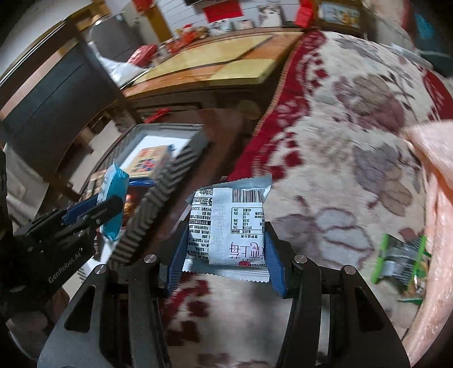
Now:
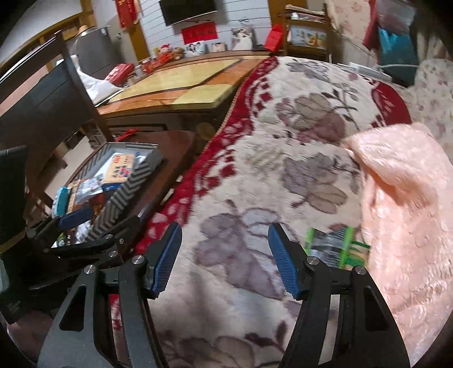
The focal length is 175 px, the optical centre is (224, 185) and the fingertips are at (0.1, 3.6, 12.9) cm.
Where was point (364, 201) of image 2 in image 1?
[428, 204]
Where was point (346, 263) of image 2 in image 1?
[414, 276]
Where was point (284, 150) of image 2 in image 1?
[350, 137]
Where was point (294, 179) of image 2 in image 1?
[366, 172]
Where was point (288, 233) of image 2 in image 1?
[363, 239]
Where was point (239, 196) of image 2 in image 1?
[310, 192]
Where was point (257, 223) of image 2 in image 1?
[333, 227]
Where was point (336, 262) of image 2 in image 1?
[409, 275]
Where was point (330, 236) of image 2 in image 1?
[407, 247]
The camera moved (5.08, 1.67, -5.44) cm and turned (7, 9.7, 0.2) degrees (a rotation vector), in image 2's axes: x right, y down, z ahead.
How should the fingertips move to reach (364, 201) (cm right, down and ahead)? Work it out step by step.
Match in image 1: (428, 204)
Lens distortion: too large to triangulate
Depth by eye ≈ 21.2 cm
Right of the camera ≈ 22.3 cm
Down from the camera ≈ 2.6 cm
From the fingertips = (right, down, depth) - fingertips = (22.3, 2.6, 21.2) - (0.1, 3.6, 12.9) = (22.2, -1.0, 8.3) cm
Between the fingers? no
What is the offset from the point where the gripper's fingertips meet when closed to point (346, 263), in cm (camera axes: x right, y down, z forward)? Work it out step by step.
Match in image 1: (414, 276)
Lens distortion: too large to triangulate
Depth by eye ≈ 15.5 cm
Right of the camera ≈ 14.5 cm
Down from the camera ≈ 9.3 cm
From the fingertips = (right, down, depth) - fingertips = (14.5, 9.3, 15.5) - (0.1, 3.6, 12.9) = (14.4, 5.7, 2.6) cm
Between the fingers? no
